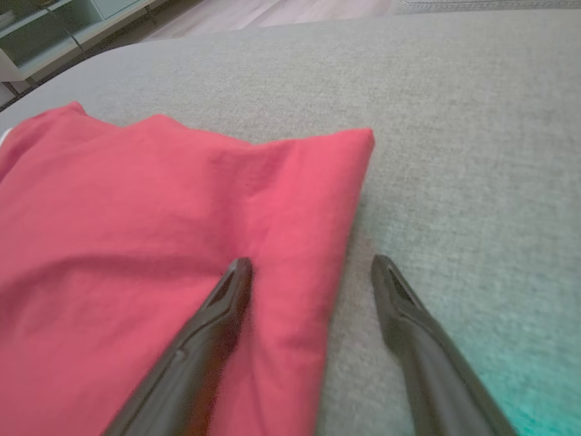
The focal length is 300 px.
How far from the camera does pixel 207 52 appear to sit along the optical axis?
275 millimetres

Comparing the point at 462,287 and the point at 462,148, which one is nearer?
the point at 462,287

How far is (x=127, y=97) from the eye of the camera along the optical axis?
0.833ft

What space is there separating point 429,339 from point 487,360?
0.055ft

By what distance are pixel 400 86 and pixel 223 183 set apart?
0.102m

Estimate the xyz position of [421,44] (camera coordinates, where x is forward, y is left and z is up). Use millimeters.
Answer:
(179, -77, 102)

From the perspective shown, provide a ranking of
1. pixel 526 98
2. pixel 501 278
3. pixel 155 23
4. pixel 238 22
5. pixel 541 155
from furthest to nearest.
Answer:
pixel 155 23
pixel 238 22
pixel 526 98
pixel 541 155
pixel 501 278

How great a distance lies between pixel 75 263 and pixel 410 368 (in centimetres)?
11.2

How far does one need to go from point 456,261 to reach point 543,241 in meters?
0.026

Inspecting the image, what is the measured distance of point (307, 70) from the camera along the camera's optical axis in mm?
198

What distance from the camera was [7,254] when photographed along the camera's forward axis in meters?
0.114

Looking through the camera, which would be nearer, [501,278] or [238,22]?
[501,278]

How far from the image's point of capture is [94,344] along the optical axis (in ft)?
0.304

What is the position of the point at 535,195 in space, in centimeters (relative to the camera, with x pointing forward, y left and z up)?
(9.2, -7.9, 0.8)

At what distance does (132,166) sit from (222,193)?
41mm

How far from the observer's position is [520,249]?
0.271 ft

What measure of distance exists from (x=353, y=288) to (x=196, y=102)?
17.7cm

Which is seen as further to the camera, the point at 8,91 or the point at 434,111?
the point at 8,91

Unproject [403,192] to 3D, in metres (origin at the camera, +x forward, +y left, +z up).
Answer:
(0.108, -0.041, 0.009)

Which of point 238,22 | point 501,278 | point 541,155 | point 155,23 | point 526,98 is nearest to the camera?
point 501,278

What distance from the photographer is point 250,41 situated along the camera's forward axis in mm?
265

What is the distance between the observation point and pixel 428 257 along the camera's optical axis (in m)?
0.090

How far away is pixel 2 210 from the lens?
132 millimetres
